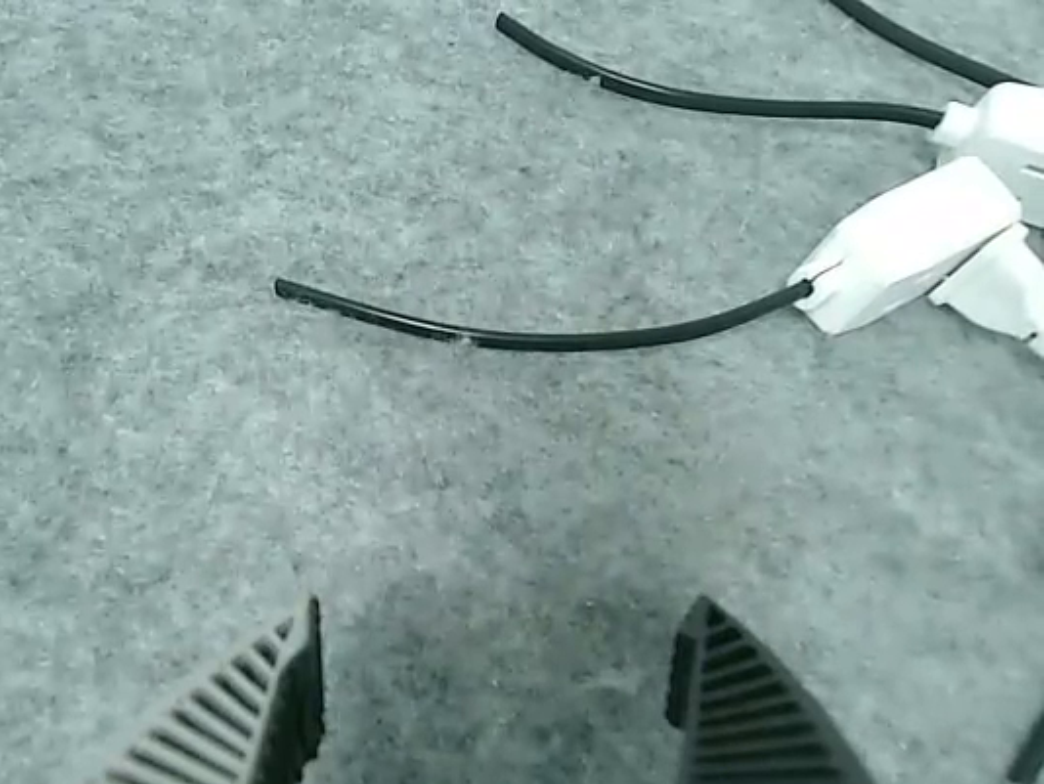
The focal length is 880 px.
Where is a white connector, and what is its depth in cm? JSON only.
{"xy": [912, 235], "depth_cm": 20.4}
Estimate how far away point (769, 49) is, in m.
0.275
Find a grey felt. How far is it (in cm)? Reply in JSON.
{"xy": [87, 458], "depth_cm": 18.4}
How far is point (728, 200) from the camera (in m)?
0.243
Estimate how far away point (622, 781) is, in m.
0.168
